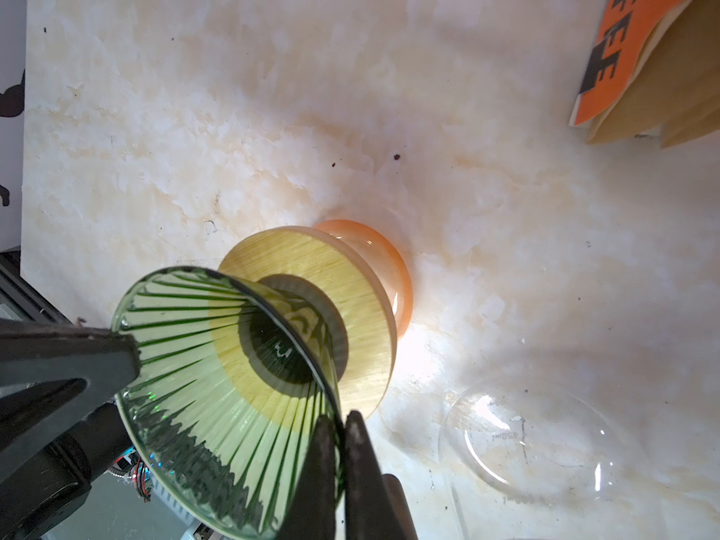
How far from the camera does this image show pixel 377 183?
215 mm

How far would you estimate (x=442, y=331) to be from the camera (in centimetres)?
22.6

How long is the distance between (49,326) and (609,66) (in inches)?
9.91

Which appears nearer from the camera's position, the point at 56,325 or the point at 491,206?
the point at 56,325

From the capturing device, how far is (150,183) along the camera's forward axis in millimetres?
281

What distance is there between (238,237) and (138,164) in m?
0.13

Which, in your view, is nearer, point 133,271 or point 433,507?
point 433,507

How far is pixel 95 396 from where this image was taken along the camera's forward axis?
0.10 m

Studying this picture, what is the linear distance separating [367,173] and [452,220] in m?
0.07

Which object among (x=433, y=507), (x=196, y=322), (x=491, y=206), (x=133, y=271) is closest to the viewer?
(x=196, y=322)

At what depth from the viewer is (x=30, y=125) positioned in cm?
31.8

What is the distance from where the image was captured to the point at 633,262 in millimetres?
183

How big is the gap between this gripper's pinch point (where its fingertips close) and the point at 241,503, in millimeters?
63

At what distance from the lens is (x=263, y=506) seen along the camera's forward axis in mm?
122

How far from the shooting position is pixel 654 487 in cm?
20.9

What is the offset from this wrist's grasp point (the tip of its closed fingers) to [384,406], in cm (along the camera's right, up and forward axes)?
(2.7, -5.8, 16.0)

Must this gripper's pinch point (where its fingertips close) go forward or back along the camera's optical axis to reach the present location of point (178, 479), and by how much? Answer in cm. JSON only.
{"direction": "forward", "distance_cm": 2.4}

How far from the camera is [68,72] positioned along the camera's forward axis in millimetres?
281

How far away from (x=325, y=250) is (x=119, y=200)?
300mm

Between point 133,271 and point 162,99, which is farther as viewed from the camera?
point 133,271

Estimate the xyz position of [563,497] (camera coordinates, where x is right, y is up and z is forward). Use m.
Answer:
(0.140, -0.147, 0.228)

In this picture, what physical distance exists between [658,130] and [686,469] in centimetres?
18.7

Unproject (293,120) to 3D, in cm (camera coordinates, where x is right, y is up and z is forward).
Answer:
(-5.2, 10.7, 22.3)

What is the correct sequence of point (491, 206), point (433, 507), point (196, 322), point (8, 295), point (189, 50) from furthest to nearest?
point (8, 295) → point (433, 507) → point (189, 50) → point (491, 206) → point (196, 322)

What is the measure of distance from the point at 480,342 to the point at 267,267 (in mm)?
158

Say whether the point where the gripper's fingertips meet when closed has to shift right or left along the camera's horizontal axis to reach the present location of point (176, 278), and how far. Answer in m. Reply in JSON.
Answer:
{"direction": "left", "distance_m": 0.061}

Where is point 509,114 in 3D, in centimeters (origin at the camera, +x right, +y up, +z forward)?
(8.8, 8.7, 18.3)
